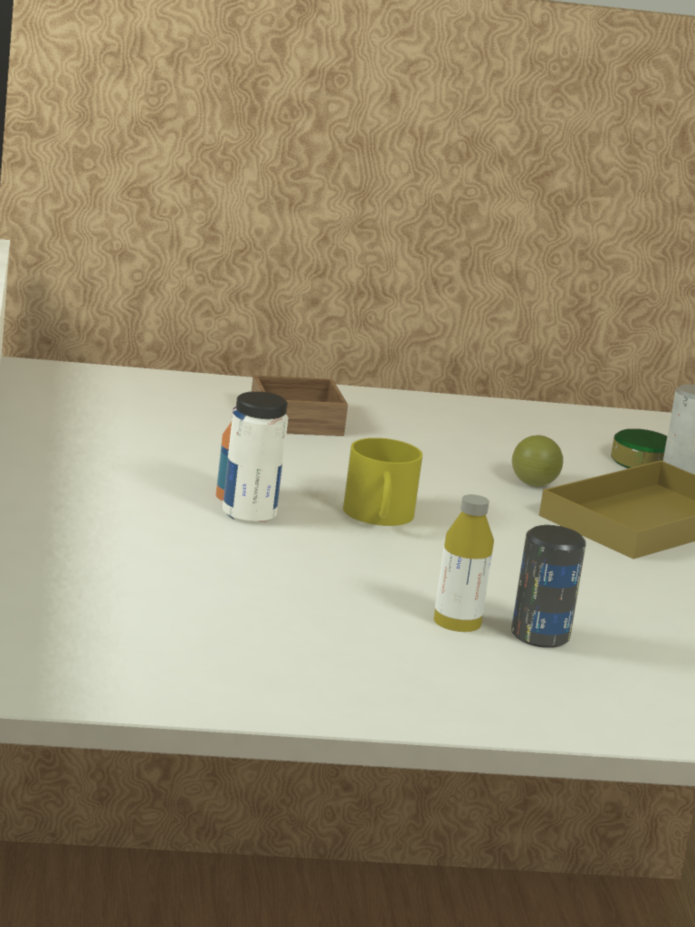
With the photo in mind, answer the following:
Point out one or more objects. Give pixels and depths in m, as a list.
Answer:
- tray (628, 508): 3.034 m
- can (638, 447): 3.170 m

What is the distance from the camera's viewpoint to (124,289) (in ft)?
11.075

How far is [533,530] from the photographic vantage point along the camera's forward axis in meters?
2.585

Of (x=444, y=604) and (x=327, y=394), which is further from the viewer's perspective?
(x=327, y=394)

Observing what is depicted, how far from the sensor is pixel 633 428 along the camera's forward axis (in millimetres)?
3238

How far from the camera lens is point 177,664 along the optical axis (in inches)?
96.27

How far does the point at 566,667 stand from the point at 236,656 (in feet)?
1.180

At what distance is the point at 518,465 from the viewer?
3.052m

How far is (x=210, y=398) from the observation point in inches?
127.93

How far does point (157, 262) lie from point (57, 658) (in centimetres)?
106.1

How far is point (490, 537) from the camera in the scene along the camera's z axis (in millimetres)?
2587

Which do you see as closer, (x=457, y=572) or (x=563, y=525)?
(x=457, y=572)

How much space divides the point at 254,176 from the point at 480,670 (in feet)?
3.484

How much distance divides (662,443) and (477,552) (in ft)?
2.266

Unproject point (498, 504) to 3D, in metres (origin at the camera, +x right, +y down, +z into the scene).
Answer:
(0.190, 0.052, 2.998)

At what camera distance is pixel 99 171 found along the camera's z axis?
10.866ft

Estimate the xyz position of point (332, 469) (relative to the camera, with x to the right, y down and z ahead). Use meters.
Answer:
(-0.019, 0.008, 3.046)

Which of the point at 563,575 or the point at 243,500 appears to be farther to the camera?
the point at 243,500
